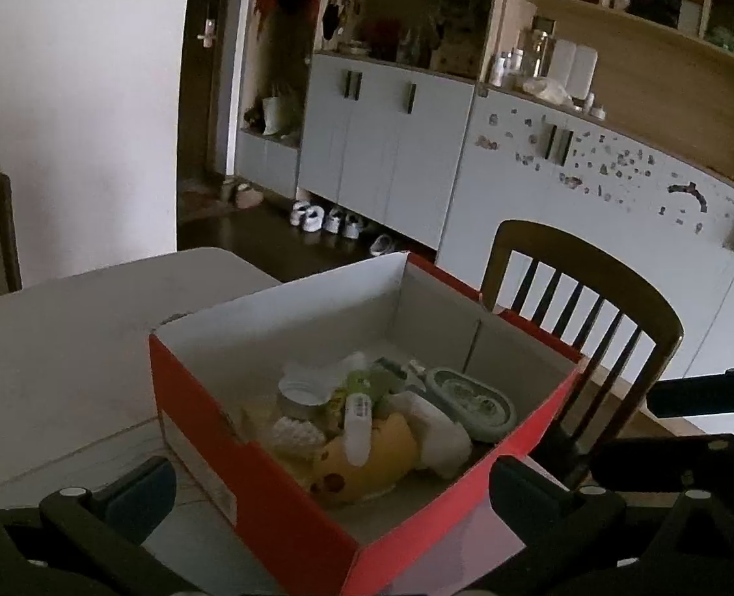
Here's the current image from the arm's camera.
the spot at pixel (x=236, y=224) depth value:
104.1 inches
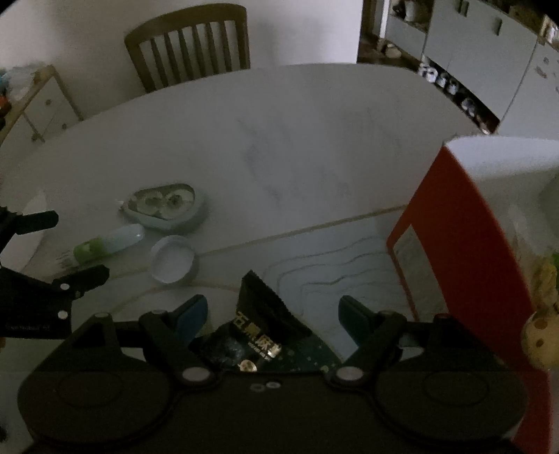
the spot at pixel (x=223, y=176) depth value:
9.4 inches
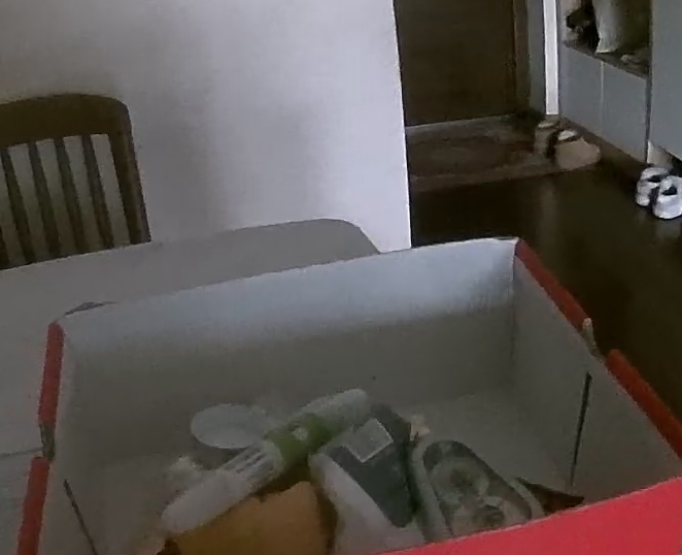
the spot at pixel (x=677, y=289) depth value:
81.8 inches
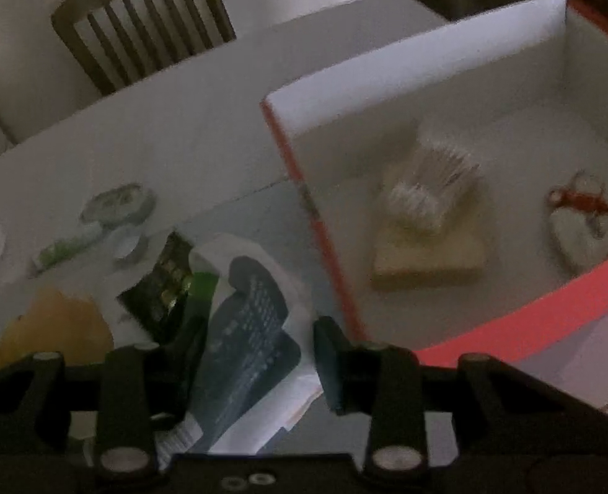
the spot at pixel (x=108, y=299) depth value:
15.2 inches
